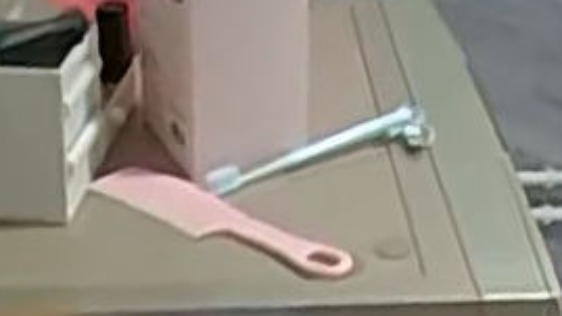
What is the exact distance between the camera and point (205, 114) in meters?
0.968

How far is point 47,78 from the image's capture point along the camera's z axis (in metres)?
0.869

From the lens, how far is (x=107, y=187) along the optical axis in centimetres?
97.1

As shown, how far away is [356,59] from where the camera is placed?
1463 millimetres

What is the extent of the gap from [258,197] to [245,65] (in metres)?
0.095

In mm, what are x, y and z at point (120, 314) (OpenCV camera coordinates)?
(-96, 94, 839)

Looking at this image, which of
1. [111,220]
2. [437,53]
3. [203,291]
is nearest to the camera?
[203,291]

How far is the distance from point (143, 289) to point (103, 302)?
2.5 cm

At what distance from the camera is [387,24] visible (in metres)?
1.449

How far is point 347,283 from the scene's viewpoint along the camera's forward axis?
0.864 m

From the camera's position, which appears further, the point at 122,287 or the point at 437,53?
the point at 437,53

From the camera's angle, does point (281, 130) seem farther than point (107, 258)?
Yes

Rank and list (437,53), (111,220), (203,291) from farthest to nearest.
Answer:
1. (437,53)
2. (111,220)
3. (203,291)

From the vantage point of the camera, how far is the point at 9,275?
87.6 centimetres

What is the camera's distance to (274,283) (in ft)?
2.824

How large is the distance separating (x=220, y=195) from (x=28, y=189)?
0.443ft

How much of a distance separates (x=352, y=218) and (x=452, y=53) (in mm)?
541

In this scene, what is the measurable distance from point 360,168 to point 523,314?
0.753 feet

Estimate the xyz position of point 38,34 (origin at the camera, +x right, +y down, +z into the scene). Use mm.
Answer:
(-163, -84, 933)

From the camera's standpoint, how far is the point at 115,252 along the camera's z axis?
89.6 centimetres

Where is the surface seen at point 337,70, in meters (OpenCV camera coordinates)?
(0.061, -0.095, 1.464)

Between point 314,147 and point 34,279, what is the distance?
9.86 inches
